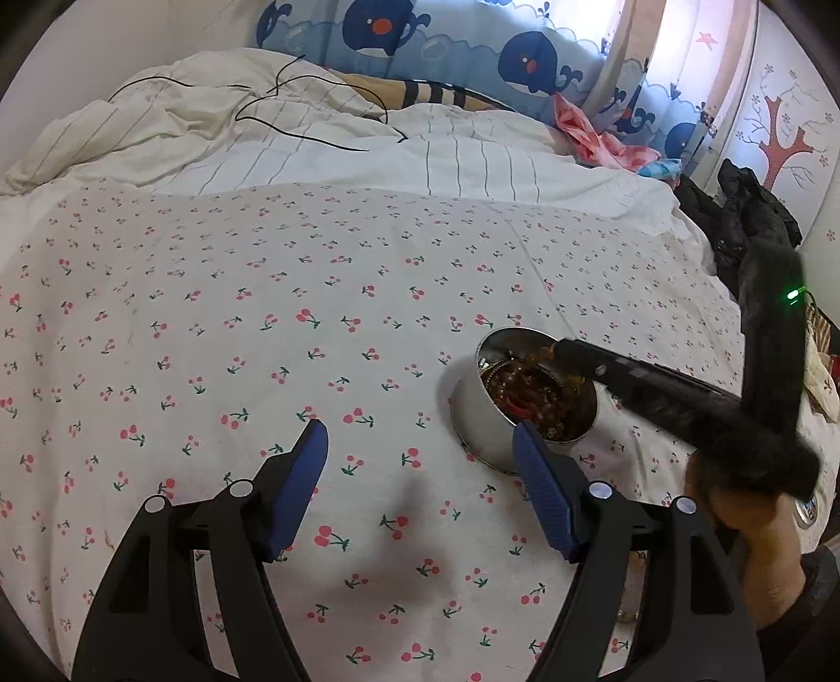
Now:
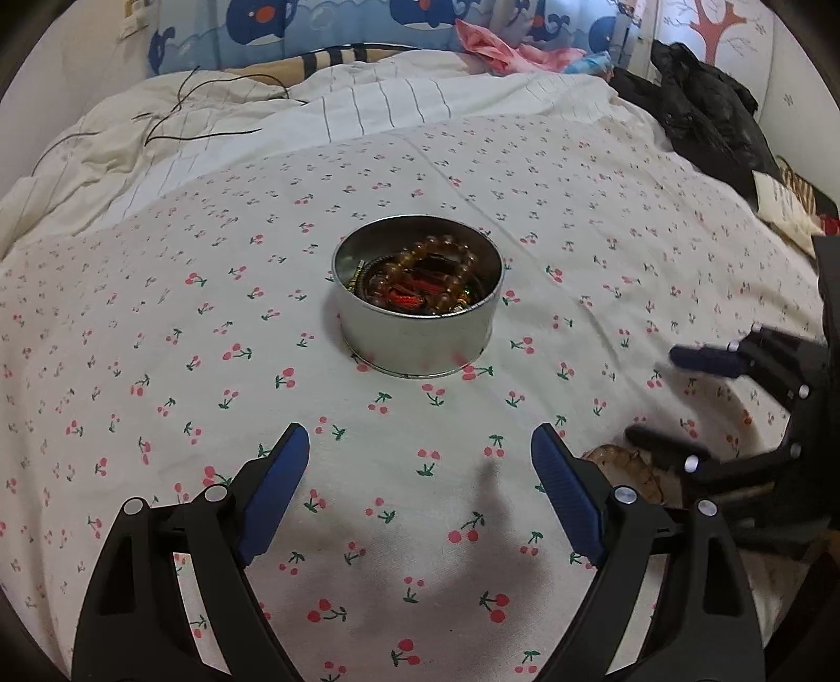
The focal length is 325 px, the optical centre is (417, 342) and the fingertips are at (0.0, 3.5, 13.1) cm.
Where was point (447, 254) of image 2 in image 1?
[552, 370]
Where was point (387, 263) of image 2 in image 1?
[504, 370]
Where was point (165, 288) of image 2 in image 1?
[263, 309]
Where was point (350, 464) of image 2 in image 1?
[460, 540]
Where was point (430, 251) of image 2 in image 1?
[538, 363]
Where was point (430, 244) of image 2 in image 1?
[539, 356]
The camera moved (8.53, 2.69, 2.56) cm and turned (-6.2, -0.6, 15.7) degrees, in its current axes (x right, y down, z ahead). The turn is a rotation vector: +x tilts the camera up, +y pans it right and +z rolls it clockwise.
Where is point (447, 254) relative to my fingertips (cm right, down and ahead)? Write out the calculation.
Match in image 1: (552, 370)
Lens distortion: too large to triangulate
Depth by eye ~ 20.2 cm
Right of the camera = (x - centre x) * depth / focal length = (447 - 417) * 20.2 / 325 = 1.9 cm
Down from the camera = (y - centre y) * depth / focal length = (254 - 342) * 20.2 / 325 = -5.5 cm
From the fingertips = (right, down, depth) - fingertips = (1.9, -5.5, 20.2) - (0.0, 3.5, 13.1) = (1.9, -9.0, 7.1) cm
Between the fingers? no
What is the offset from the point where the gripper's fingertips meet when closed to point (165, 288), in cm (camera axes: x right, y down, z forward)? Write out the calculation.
Match in image 1: (263, 309)
Lens distortion: too large to triangulate
Depth by eye ~ 20.3 cm
Right of the camera ~ -20.6 cm
Down from the camera ~ -4.4 cm
From the fingertips = (right, down, depth) - fingertips = (-20.6, -4.4, 20.3) - (0.0, 3.5, 13.1) = (-20.6, -7.9, 7.2) cm
Between the fingers? no
